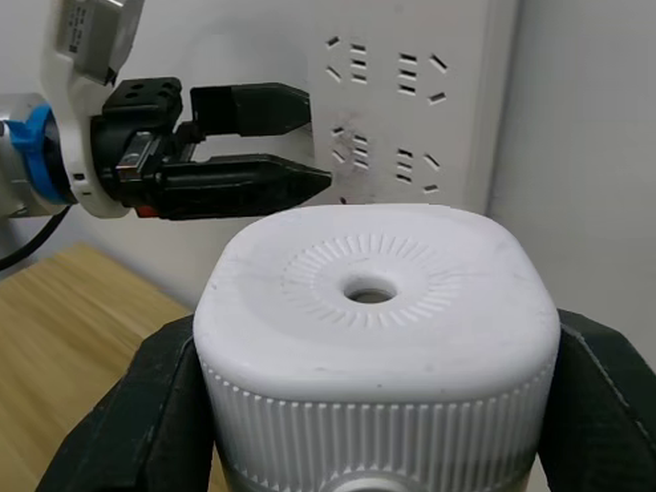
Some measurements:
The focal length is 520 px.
Please tell me the depth of the mosquito repellent heater at [376, 382] as seen from the camera.
6.5 cm
The spot at pixel [97, 306] farther than the spot at pixel [337, 403] by?
46.3 cm
Could you estimate how far the power strip at [414, 69] is from the camera?
21.3 cm
